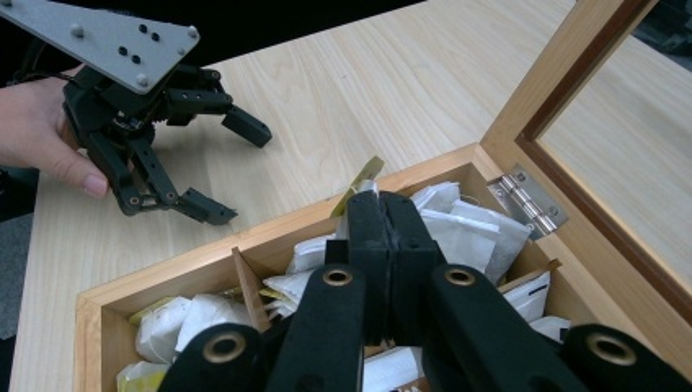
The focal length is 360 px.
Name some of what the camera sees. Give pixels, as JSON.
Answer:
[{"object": "thin yellowish tag", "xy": [356, 183]}]

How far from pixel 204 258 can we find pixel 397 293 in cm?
12.9

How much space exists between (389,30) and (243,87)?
0.577ft

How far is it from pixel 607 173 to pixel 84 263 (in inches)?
16.12

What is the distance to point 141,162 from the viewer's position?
23.6cm

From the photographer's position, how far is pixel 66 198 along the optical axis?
0.986 feet

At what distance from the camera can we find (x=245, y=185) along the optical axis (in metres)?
0.296

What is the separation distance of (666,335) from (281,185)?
0.245m

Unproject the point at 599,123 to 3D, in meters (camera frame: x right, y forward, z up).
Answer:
(0.221, 0.306, 0.063)

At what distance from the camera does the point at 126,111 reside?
0.729 feet

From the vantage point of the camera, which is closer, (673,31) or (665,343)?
(665,343)

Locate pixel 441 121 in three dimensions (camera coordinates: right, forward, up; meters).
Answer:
(0.087, 0.320, 0.067)

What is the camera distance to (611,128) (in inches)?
11.90

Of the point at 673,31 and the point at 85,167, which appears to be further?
the point at 673,31

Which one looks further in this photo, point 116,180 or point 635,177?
point 635,177

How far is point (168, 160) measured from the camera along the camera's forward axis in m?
0.315

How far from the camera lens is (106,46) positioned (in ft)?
0.607

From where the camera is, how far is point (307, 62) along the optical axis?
37.9cm
